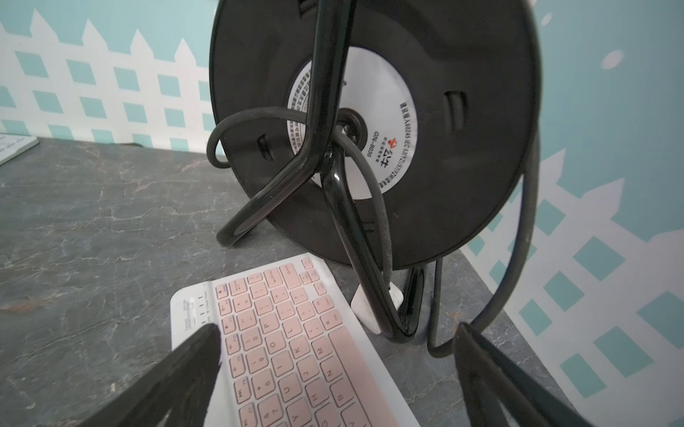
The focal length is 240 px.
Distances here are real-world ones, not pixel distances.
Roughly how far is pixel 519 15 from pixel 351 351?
0.780 ft

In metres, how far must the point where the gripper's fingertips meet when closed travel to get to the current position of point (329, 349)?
0.134

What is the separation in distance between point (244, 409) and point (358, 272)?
12.1 cm

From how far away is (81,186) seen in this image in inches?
12.34

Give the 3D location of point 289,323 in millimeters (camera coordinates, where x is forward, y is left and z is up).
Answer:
(221, 44, -100)

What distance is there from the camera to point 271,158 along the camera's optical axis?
9.09 inches

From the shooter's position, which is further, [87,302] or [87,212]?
[87,212]

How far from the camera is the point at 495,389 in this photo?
0.067m

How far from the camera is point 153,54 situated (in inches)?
15.17

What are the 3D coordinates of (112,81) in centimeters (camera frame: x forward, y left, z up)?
(39.2, 36.9, 19.3)

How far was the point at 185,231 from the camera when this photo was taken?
28.8 centimetres

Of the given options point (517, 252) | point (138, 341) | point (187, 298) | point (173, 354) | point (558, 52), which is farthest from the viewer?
point (558, 52)

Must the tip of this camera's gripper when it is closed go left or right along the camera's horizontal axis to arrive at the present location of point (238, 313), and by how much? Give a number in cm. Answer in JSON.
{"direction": "left", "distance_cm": 9.0}

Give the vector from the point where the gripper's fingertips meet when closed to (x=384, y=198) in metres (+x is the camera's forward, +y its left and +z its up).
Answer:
(0.095, -0.038, 0.058)

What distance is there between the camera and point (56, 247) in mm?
240

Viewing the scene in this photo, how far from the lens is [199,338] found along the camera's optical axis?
0.085 meters

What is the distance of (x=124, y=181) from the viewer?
0.337m

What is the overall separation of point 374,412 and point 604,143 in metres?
0.303

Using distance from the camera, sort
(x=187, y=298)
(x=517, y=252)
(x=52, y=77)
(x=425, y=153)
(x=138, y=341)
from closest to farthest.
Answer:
1. (x=517, y=252)
2. (x=425, y=153)
3. (x=138, y=341)
4. (x=187, y=298)
5. (x=52, y=77)

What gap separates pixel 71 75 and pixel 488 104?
579 mm

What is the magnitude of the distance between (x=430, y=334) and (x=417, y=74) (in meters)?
0.219

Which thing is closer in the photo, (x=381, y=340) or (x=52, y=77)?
(x=381, y=340)

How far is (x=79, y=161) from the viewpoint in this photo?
1.160ft

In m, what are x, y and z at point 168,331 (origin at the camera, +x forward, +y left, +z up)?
(0.200, 0.140, -0.097)

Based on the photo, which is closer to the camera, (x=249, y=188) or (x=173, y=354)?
(x=173, y=354)

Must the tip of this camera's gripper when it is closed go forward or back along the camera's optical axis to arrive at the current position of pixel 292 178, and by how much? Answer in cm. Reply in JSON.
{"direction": "forward", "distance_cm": 7.9}
